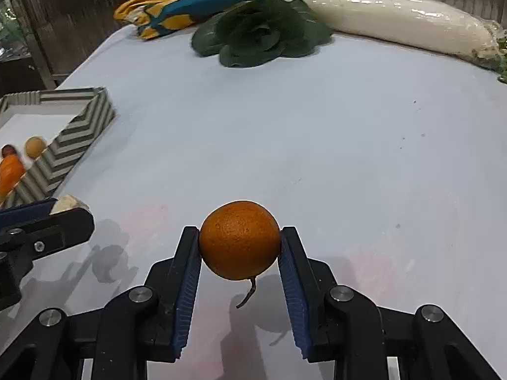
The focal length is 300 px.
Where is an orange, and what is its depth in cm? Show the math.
Position in the image: (240, 235)
Edges: (206, 264), (272, 216)
Size in pixels = √((272 - 206)² + (264 - 216)²) = 82 px
Actual size ≈ 3.1 cm
Distance = focal length · actual size / size in pixels = 300 · 3.1 / 82 = 11.3 cm
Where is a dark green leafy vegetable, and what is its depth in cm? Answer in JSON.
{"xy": [262, 28], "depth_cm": 35.5}
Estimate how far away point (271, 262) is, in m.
0.11
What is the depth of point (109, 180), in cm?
24.1
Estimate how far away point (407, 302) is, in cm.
13.4
